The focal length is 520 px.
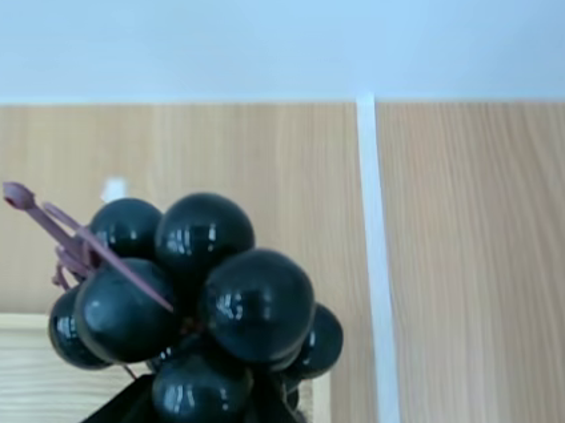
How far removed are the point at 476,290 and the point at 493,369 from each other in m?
0.049

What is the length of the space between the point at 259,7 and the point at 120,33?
79mm

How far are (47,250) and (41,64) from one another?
116 mm

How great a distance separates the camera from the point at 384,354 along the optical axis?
1.013 ft

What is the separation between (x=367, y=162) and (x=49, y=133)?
0.732 feet

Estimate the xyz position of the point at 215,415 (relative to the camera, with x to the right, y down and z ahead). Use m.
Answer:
(-0.013, 0.039, 0.096)

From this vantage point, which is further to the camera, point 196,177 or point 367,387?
point 196,177

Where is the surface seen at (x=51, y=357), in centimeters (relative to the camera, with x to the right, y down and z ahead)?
(-13.7, 8.7, 29.6)

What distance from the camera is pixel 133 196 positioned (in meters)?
0.348

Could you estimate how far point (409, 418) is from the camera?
0.294 meters

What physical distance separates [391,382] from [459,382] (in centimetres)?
4.0

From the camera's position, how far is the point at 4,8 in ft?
0.892

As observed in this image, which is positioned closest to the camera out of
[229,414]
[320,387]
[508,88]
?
[229,414]

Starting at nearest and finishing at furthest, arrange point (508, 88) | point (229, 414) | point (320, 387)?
point (229, 414)
point (320, 387)
point (508, 88)

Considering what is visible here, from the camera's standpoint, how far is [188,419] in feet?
0.313

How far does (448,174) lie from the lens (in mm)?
358

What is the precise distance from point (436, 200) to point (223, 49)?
0.548 ft

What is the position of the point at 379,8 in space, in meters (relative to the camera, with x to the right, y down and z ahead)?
(0.049, -0.102, 0.273)

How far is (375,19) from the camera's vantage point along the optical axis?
11.04 inches

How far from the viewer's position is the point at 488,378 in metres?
0.304

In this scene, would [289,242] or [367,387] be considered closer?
[367,387]

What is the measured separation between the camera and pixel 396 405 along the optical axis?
0.976 feet
